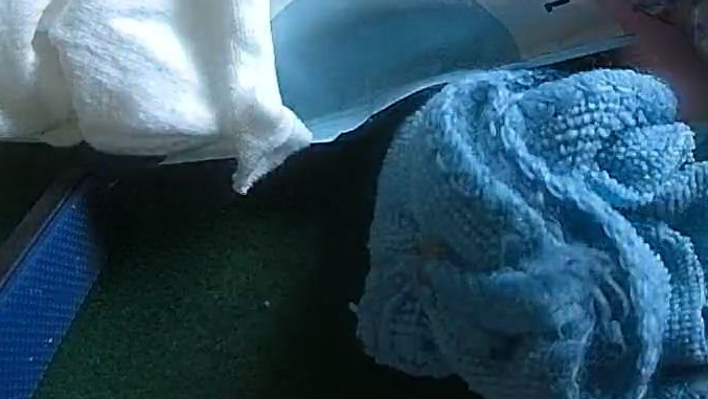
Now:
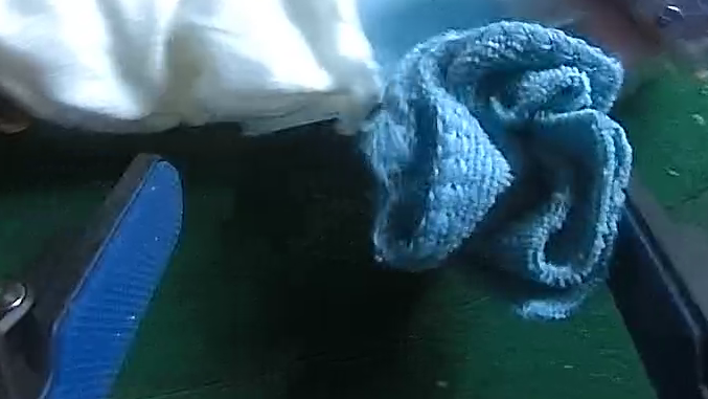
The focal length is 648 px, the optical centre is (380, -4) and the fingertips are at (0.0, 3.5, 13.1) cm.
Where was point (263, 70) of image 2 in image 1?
[130, 103]
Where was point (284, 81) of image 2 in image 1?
[155, 118]
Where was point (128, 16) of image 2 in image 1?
out of view
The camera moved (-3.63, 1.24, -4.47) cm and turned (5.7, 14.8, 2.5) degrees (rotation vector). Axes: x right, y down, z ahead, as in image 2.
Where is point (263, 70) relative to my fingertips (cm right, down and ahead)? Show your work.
Same point in image 1: (130, 103)
Lens distortion: significant, but it mostly cancels in the depth
Without the rotation = (130, 103) rotated by (-5.7, -14.8, -2.5) degrees = (-91, 210)
Disparity in x = -91 − 263 = -354 px
Pixels from centre = -91 − 380 = -471 px
Depth = (focal length × move right − pixels from centre × move ahead) / disparity = (648 × (-3.63) − (-471) × (-4.47)) / (-354) = (-2352.24 − 2105.37) / (-354) = -4457.61 / (-354) = 12.6 cm
Right of the camera = (x − centre x) × depth / focal length = (263 − 380) × 12.6 / 648 = -2.3 cm
Down from the camera = (y − centre y) × depth / focal length = (70 − (-4)) × 12.6 / 648 = 1.4 cm
From the fingertips = (right, down, depth) − fingertips = (-2.3, 1.4, 12.6) − (0.0, 3.5, 13.1) = (-2.3, -2.1, -0.5) cm
Between the fingers? no
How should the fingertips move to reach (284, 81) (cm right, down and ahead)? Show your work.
Same point in image 1: (155, 118)
Lens distortion: significant, but it mostly cancels in the depth
Without the rotation = (155, 118) rotated by (-5.7, -14.8, -2.5) degrees = (-58, 224)
Disparity in x = -58 − 284 = -342 px
Pixels from centre = -58 − 380 = -438 px
Depth = (focal length × move right − pixels from centre × move ahead) / disparity = (648 × (-3.63) − (-438) × (-4.47)) / (-342) = (-2352.24 − 1957.86) / (-342) = -4310.1 / (-342) = 12.6 cm
Right of the camera = (x − centre x) × depth / focal length = (284 − 380) × 12.6 / 648 = -1.9 cm
Down from the camera = (y − centre y) × depth / focal length = (81 − (-4)) × 12.6 / 648 = 1.7 cm
From the fingertips = (right, down, depth) − fingertips = (-1.9, 1.7, 12.6) − (0.0, 3.5, 13.1) = (-1.9, -1.8, -0.5) cm
Between the fingers? no
